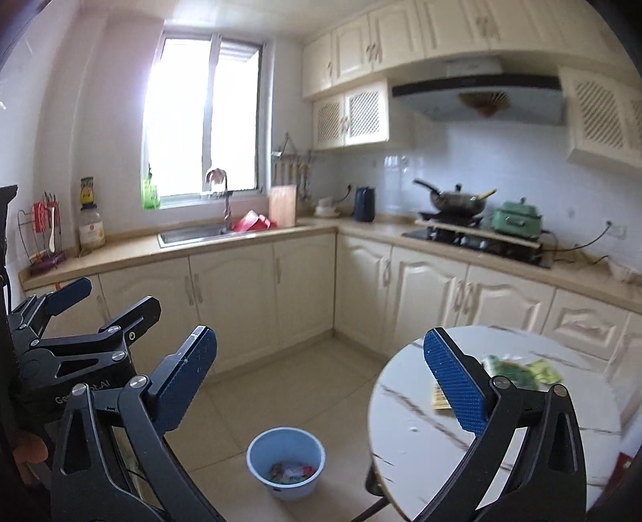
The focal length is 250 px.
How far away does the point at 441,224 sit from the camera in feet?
3.404

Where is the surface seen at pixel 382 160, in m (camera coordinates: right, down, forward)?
(0.487, -0.748, 1.728)

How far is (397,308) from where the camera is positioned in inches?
46.97

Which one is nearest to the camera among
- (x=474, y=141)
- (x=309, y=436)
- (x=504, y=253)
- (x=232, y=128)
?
(x=309, y=436)

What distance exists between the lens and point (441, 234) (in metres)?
1.165

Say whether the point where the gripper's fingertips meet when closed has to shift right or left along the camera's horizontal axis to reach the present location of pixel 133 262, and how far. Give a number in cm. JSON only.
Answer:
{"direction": "left", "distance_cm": 72.0}

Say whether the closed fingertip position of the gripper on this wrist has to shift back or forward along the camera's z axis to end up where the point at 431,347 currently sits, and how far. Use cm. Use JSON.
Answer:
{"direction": "back", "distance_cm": 2.4}

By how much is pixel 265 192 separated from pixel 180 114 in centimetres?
86.3

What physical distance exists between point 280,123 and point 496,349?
184.5cm

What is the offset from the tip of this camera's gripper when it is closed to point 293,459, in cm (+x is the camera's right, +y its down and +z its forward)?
(-9.1, 70.0, 56.5)

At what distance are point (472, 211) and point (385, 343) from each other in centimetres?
83.3

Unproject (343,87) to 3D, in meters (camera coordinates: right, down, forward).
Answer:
(0.181, -1.191, 1.420)

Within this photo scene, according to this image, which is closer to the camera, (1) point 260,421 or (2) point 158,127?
(1) point 260,421

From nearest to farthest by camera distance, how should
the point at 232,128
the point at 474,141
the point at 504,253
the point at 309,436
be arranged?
the point at 309,436
the point at 504,253
the point at 474,141
the point at 232,128

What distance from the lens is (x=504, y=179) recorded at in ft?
3.529

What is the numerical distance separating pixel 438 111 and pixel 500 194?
0.604 meters

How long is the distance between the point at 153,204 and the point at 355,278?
1258 mm

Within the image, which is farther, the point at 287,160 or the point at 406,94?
the point at 287,160

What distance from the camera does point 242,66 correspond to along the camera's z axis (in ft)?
4.809

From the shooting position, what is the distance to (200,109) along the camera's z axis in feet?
4.422

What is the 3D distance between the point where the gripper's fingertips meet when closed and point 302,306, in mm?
1299

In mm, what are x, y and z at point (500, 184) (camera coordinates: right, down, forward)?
(1056, -434, 1104)

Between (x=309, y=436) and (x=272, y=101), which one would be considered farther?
(x=272, y=101)

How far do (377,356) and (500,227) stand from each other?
0.971 metres

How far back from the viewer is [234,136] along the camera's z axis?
1570mm

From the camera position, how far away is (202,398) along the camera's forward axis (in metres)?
1.018

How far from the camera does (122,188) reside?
105.7 cm
